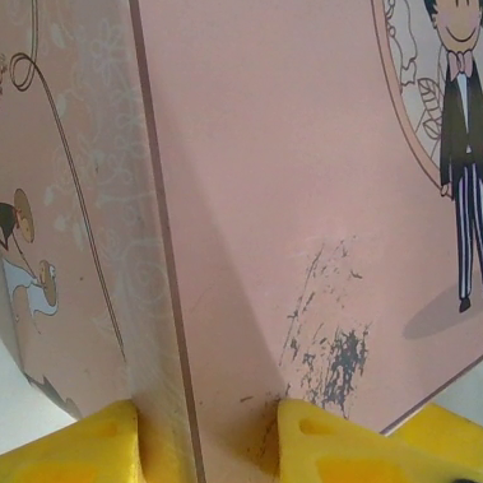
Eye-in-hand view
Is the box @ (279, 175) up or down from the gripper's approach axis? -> up
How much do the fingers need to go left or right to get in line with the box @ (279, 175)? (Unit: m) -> right 0.012
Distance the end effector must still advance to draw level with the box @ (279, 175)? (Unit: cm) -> 1.7
